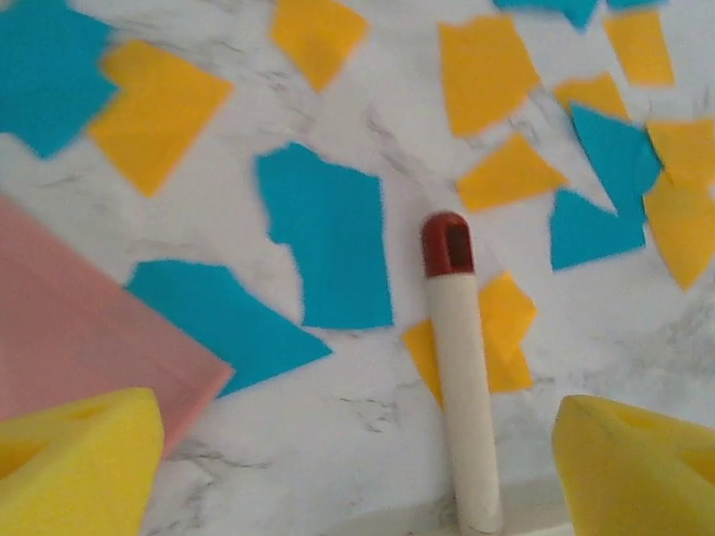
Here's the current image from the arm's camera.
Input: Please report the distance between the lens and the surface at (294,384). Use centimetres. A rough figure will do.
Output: 22 centimetres.
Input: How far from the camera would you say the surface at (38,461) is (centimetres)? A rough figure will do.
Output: 6 centimetres.
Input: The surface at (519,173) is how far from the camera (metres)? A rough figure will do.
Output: 0.27 metres.
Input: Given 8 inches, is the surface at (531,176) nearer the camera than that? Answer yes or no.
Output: No.
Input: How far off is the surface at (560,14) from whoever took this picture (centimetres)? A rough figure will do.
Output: 30 centimetres.
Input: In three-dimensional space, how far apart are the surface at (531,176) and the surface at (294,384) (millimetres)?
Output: 171 millimetres.
